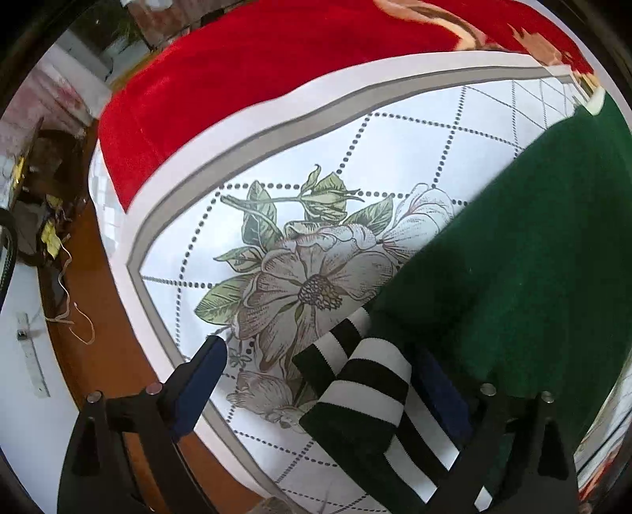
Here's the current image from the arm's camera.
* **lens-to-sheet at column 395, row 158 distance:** 12 centimetres
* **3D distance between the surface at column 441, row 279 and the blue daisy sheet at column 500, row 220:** no blue daisy sheet visible
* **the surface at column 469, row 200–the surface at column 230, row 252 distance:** 13 centimetres
